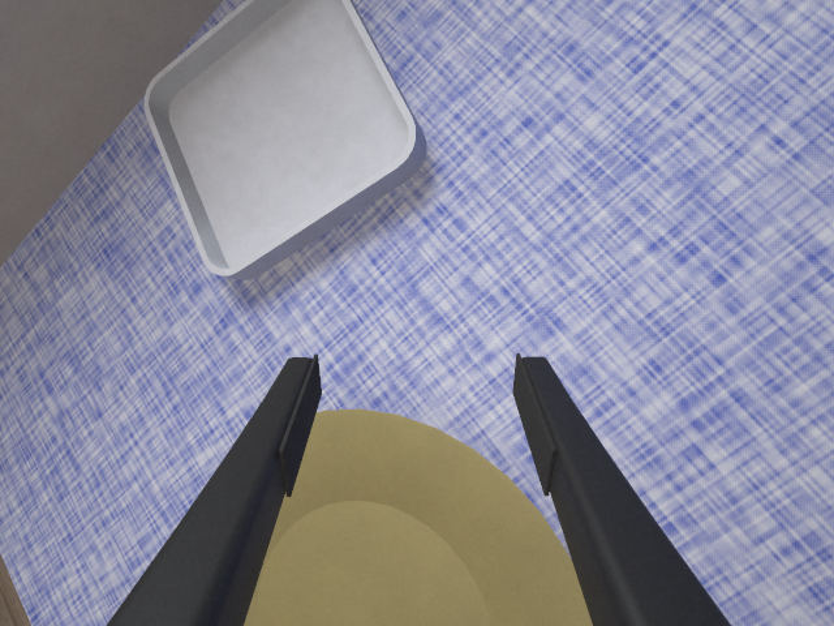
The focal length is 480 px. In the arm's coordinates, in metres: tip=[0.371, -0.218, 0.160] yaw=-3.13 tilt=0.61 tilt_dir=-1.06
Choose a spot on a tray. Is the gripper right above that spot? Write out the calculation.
Tray: pixel (280, 131)
Spot straight below the gripper: (502, 359)
Error right in the image ≈ -0.146 m
Error up in the image ≈ 0.155 m
Image right, in the arm's axes = (cos(yaw), sin(yaw)) = (cos(-3.13), sin(-3.13)) = (-1.000, -0.012)
Image up, in the arm's axes = (-sin(yaw), cos(yaw)) = (0.012, -1.000)
Move = error right × image right + error up × image up = -0.146 × (-1.000, -0.012) + 0.155 × (0.012, -1.000) = (0.148, -0.153) m
Target = tip + move = (0.371, -0.218) + (0.148, -0.153) = (0.519, -0.371) m
Length of the move = √(0.148² + (-0.153)²) = 0.213 m
Lined up (within 0.02 m)? 0.213 ≥ 0.02, so no
